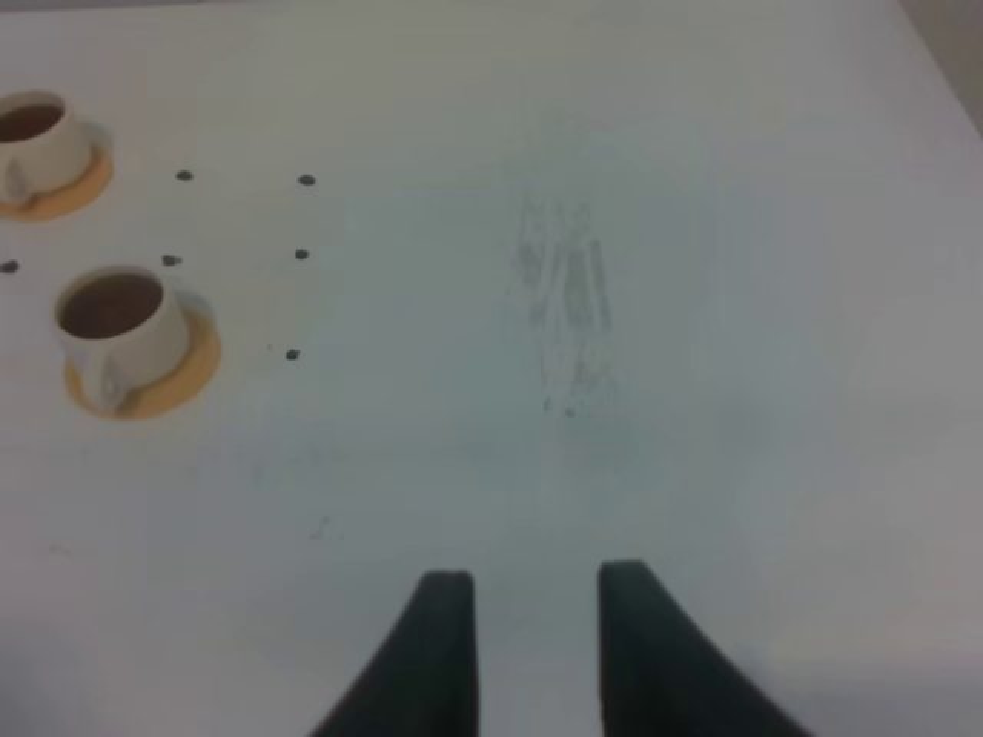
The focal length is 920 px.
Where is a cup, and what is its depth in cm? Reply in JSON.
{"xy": [120, 326], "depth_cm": 44.4}
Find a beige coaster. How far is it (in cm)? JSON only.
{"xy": [178, 387], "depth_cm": 44.7}
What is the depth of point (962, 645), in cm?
9.5
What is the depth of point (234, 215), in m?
0.532
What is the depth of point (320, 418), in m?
0.439
